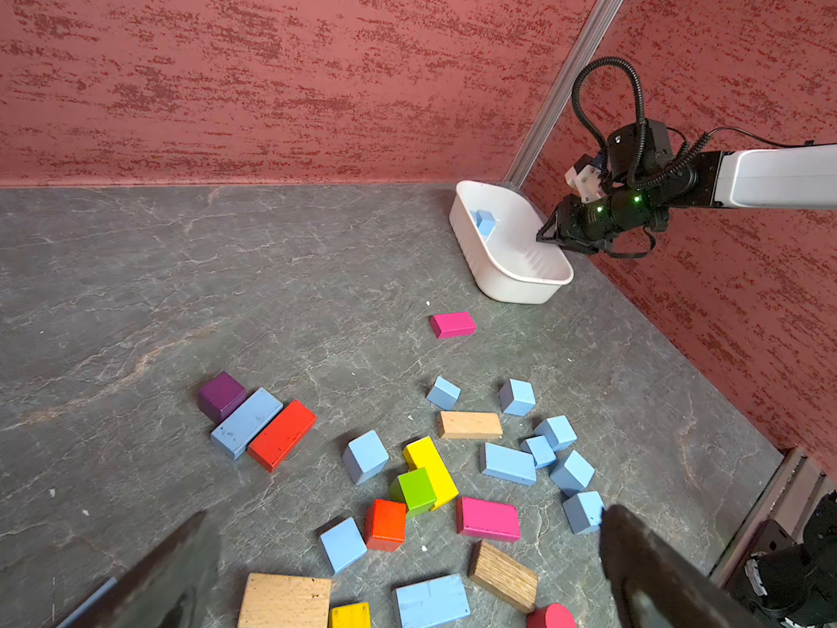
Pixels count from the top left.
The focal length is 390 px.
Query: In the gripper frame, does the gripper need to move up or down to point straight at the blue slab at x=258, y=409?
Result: For pointing at the blue slab at x=258, y=409, the required vertical shift in the gripper frame is down.
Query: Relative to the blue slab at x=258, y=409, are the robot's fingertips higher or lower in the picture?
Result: The robot's fingertips are lower in the picture.
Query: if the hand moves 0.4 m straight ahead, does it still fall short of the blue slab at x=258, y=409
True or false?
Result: False
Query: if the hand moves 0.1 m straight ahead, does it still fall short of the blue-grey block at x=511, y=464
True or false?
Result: True
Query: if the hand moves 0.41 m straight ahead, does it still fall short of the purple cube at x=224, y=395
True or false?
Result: False
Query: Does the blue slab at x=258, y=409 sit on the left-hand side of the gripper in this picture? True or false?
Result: True
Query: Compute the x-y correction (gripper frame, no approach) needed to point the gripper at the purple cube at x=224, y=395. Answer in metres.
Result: To line the gripper up with the purple cube at x=224, y=395 in its own frame, it should move 0.168 m left and 0.138 m down.
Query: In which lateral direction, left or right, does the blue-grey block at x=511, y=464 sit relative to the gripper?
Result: From what I can see, right.
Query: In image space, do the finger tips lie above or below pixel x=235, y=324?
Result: The finger tips appear below pixel x=235, y=324 in the 2D image.
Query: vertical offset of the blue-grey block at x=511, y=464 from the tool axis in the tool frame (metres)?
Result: The up/down offset of the blue-grey block at x=511, y=464 from the tool axis, in the gripper frame, is 0.246 m down.
